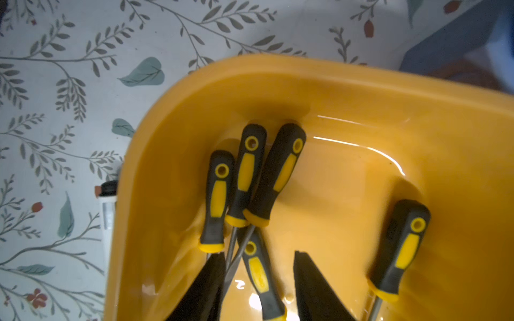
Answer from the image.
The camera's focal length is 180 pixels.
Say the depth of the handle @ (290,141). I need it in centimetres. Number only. 10
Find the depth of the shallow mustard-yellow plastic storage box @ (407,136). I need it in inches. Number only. 4
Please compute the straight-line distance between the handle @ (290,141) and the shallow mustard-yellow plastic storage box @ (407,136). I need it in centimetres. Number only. 7
